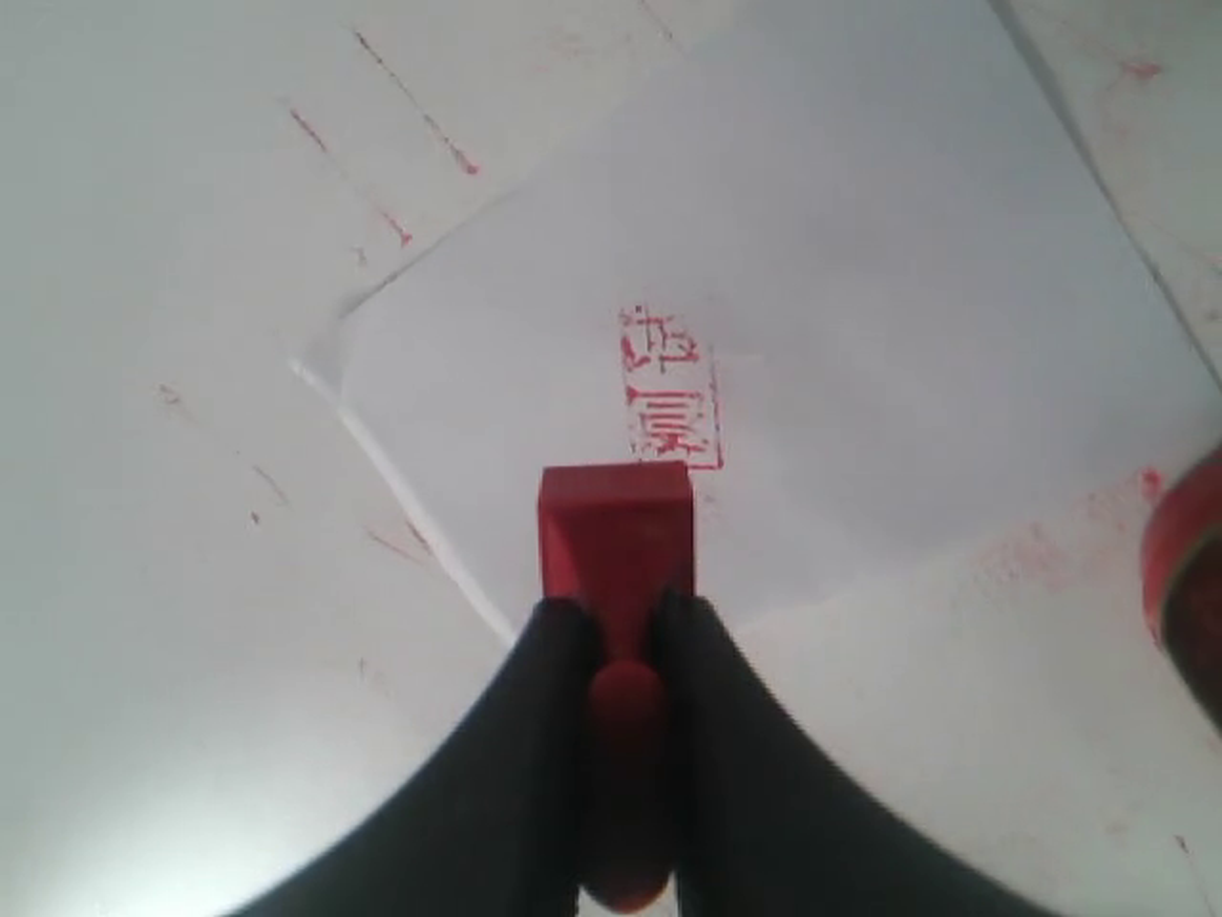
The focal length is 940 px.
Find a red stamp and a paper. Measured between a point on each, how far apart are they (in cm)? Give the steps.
Red stamp: pixel (669, 367), depth ~ 19.2 cm
Paper: pixel (833, 276), depth ~ 17.8 cm
Offset in the image plane ~ 3.4 cm
Depth offset = 19.2 - 17.8 = 1.4 cm
Total distance = sqrt(offset in the image plane**2 + depth offset**2) = sqrt(3.4**2 + 1.4**2) = 3.7 cm
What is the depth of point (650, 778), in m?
0.10
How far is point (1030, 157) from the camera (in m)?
0.16
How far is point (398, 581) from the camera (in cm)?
23.2
